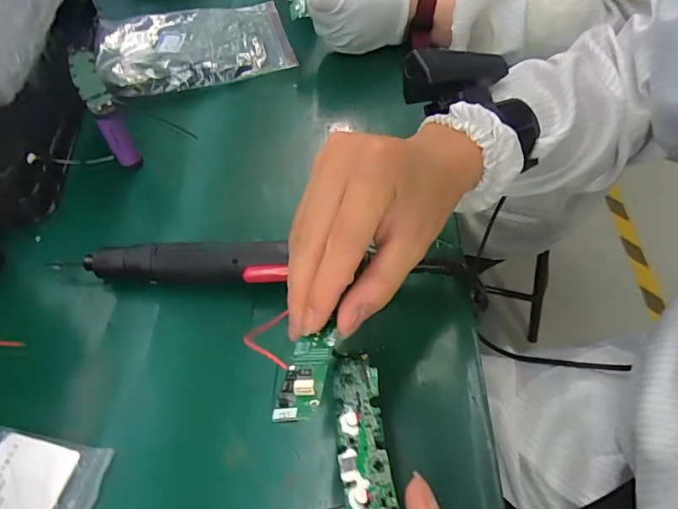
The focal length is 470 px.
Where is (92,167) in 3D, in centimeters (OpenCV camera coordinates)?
(-25.5, -9.0, 47.5)

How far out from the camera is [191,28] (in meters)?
0.590

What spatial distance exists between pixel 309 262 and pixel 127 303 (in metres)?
0.211

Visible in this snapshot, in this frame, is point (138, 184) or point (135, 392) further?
point (138, 184)

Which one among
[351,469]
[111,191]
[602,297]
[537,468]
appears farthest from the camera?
[602,297]

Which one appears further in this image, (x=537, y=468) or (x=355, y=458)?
(x=537, y=468)

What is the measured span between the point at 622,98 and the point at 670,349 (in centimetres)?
17.4

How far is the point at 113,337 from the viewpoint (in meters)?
0.362

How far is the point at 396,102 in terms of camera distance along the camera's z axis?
0.514 m

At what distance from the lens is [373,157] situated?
8.96 inches

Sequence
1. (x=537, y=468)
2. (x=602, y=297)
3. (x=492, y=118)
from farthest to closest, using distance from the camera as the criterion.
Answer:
(x=602, y=297) → (x=537, y=468) → (x=492, y=118)

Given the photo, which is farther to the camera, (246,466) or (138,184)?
(138,184)

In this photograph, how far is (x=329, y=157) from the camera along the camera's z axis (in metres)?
0.243

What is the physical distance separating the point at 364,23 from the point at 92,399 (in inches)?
17.46

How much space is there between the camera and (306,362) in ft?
0.710

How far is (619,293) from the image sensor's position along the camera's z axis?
0.921m

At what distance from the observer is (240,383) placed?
333 mm

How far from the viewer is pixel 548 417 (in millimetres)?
397

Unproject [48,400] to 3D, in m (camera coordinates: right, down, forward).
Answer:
(-0.214, 0.108, 0.336)

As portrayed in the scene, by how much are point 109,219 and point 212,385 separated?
239mm

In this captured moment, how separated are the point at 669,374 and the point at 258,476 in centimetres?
27.7

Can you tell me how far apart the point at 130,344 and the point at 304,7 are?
38.6cm

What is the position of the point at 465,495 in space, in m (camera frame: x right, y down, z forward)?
(0.076, 0.146, 0.289)
